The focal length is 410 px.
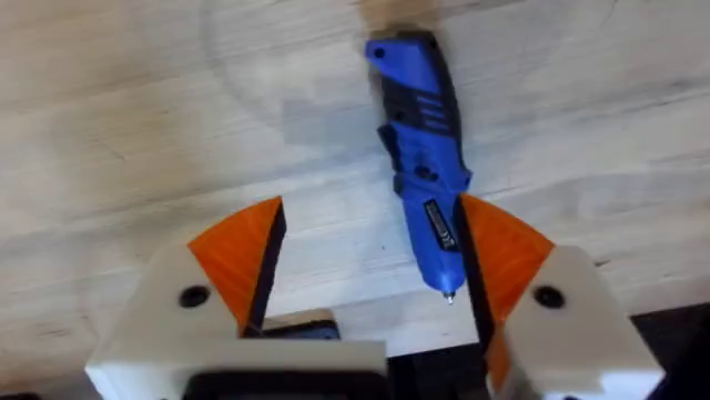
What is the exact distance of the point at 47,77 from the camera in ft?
0.897

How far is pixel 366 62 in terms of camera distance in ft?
0.924

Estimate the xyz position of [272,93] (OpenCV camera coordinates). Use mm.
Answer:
(-62, -71, 287)

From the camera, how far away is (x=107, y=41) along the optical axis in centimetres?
26.6

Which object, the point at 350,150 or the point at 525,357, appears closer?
the point at 525,357

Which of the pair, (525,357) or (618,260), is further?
(618,260)

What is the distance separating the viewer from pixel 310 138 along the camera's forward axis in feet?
0.996

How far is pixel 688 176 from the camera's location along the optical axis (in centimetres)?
33.8

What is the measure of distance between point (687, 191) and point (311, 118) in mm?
323

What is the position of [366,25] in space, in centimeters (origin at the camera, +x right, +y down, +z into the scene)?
(0.5, -11.3, 27.1)

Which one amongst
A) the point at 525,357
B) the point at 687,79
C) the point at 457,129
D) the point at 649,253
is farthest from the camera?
the point at 649,253

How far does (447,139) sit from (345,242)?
0.428 ft

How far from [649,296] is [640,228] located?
0.088 metres

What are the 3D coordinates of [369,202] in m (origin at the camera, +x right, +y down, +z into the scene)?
(0.008, 0.007, 0.332)

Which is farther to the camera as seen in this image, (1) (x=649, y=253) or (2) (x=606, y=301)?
(1) (x=649, y=253)

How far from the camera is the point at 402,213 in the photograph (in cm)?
33.9

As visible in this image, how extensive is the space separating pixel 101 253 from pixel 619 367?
0.370m

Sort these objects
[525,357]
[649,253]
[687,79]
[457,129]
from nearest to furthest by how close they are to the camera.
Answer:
[525,357]
[457,129]
[687,79]
[649,253]

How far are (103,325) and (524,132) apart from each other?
405 mm

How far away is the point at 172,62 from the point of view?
0.274 meters

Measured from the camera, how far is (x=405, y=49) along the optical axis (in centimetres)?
24.9

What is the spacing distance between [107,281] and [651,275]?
1.638 feet

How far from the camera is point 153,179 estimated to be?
0.311 metres
